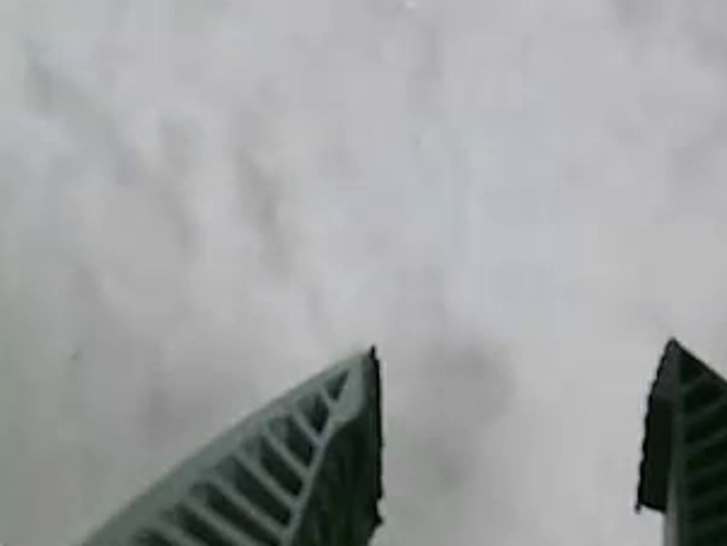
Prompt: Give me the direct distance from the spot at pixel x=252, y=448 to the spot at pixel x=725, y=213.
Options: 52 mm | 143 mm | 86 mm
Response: 86 mm

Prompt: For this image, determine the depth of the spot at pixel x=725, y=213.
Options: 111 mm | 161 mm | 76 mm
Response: 161 mm

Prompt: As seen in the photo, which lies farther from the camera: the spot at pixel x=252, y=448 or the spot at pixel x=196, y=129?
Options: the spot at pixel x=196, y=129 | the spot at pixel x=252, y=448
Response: the spot at pixel x=196, y=129

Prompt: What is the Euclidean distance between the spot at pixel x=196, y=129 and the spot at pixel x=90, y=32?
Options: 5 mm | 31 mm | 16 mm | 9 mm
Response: 31 mm

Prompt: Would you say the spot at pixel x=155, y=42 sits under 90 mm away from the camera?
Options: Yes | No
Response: No

